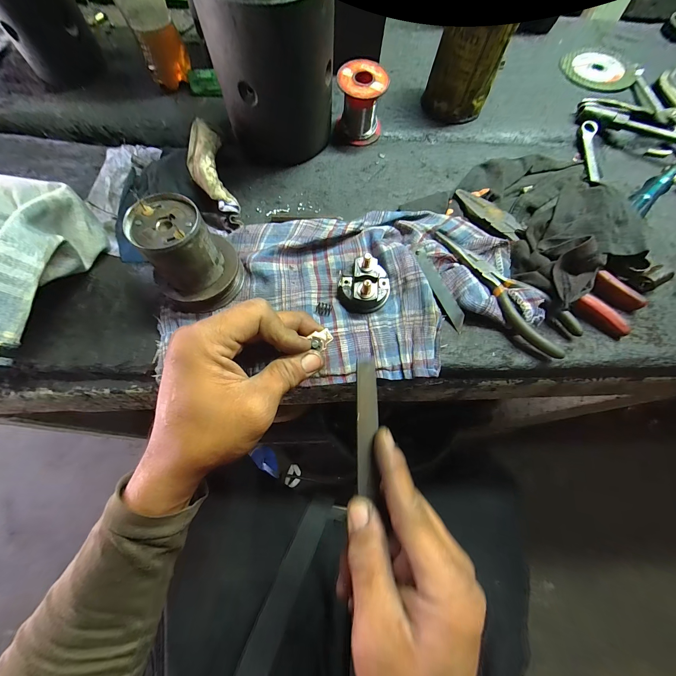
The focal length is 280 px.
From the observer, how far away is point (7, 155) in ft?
0.999

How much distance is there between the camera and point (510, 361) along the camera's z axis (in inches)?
9.72

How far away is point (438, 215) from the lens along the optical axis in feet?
0.957

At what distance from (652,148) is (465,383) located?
406 millimetres

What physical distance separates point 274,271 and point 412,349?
0.471ft

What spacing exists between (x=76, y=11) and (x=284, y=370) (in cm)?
46.5

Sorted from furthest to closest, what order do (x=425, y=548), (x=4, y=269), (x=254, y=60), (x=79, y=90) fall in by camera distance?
(x=79, y=90) > (x=254, y=60) > (x=4, y=269) > (x=425, y=548)

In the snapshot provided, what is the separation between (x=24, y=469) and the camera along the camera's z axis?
3.269 feet

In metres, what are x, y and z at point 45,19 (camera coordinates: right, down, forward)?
(-0.302, -0.329, 0.293)

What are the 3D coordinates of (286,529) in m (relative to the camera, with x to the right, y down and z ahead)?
(-0.071, 0.266, 0.394)

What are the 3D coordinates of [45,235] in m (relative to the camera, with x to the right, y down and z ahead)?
(-0.213, -0.074, 0.207)

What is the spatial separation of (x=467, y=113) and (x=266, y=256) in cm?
30.8

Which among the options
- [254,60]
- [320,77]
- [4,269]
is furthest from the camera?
[320,77]

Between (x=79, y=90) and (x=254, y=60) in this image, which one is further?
(x=79, y=90)

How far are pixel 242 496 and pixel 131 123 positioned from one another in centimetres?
50.1

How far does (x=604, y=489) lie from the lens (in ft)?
3.634

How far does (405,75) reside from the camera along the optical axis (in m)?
0.386

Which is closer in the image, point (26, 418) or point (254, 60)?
point (254, 60)

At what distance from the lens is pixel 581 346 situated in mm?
254

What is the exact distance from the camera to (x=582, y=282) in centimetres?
25.4

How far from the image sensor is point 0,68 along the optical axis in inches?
13.52

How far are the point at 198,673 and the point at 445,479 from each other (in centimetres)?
52.7

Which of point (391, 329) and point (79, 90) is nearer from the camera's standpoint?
point (391, 329)
